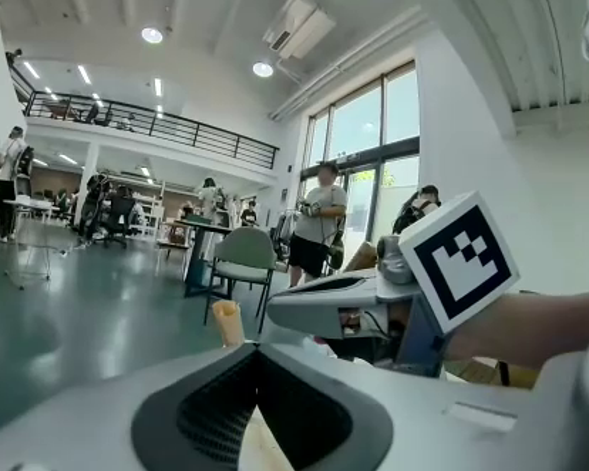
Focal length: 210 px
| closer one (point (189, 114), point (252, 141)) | Point (189, 114) |
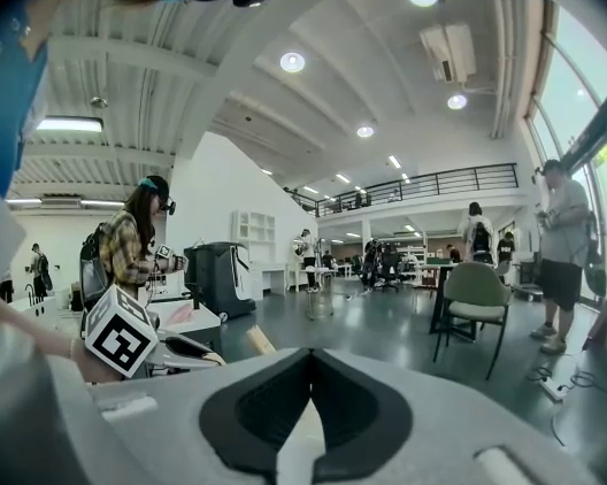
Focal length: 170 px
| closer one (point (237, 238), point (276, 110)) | Point (237, 238) |
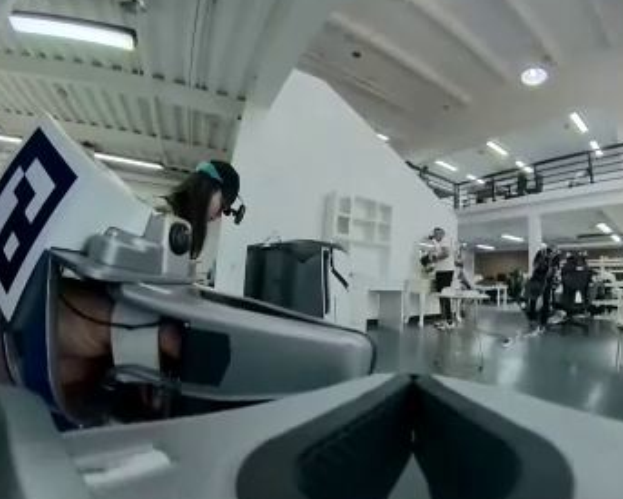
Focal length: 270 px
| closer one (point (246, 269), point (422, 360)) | Point (422, 360) |
